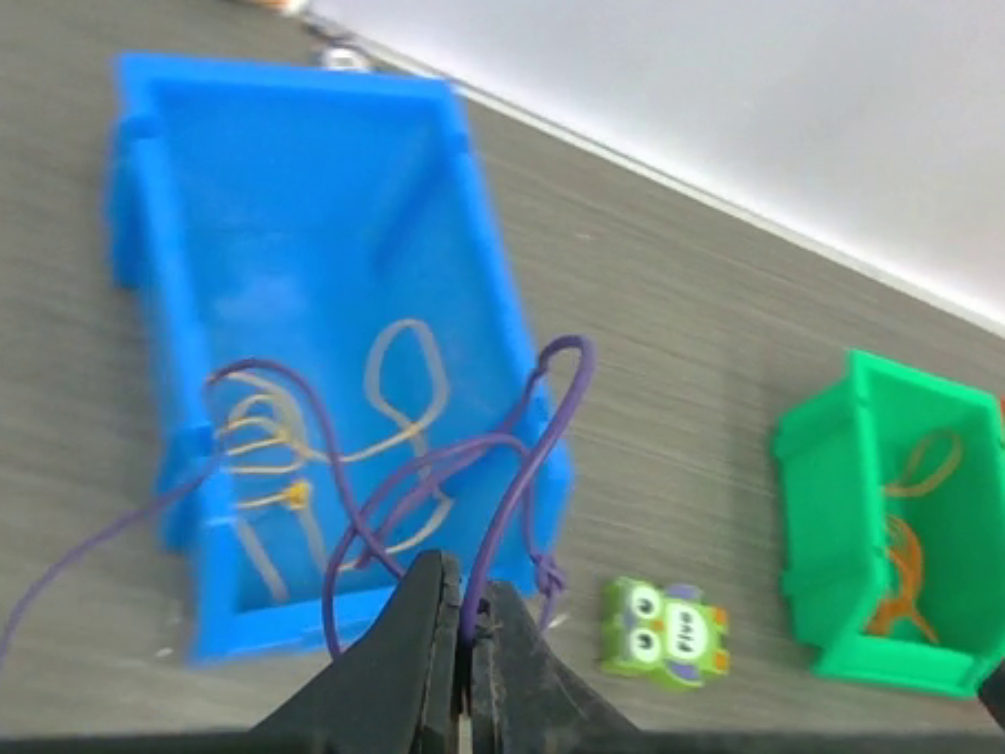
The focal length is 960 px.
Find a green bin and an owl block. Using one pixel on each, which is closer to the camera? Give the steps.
Green bin: at (906, 431), depth ≈ 61.2 cm
Owl block: at (664, 630), depth ≈ 50.2 cm
Comparison: 50.2 < 61.2
Closer: owl block
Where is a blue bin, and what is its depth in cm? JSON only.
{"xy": [300, 214], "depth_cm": 49.8}
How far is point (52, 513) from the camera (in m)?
0.42
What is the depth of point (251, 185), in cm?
46.4
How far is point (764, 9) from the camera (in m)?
0.56
